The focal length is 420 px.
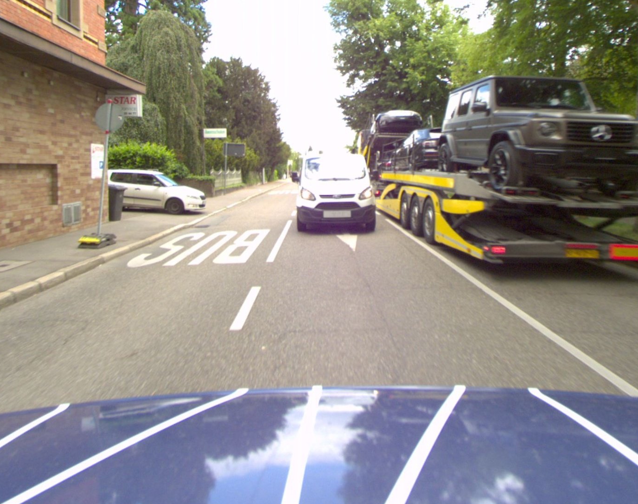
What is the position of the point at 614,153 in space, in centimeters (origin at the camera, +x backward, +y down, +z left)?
(-450, -108, -324)

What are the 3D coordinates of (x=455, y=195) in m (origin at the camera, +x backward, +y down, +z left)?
(-7.01, -0.95, -2.29)

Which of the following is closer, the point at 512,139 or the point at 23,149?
the point at 512,139

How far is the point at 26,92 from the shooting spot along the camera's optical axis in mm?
7985

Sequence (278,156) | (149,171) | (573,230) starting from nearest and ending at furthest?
(573,230) → (149,171) → (278,156)

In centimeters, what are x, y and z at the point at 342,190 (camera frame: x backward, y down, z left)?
(-1042, -154, -61)

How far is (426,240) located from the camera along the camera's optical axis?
8.88 meters

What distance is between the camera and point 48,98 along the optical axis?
342 inches

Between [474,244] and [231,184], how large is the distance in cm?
2417

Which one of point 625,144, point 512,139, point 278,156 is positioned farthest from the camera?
point 278,156

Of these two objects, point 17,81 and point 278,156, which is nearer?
point 17,81

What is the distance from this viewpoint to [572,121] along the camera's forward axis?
4.64 meters

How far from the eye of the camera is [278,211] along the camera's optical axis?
17.3 meters

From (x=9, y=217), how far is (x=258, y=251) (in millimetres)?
4839

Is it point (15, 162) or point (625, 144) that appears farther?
point (15, 162)

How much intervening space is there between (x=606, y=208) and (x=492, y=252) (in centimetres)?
167

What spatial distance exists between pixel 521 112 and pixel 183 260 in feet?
21.2

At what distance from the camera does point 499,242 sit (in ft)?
21.5

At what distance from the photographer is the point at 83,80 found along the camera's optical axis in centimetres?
900

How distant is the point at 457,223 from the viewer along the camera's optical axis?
6.98m

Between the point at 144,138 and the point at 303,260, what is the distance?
14.1 meters

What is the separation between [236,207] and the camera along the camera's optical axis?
63.7 ft

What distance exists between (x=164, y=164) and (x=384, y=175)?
380 inches
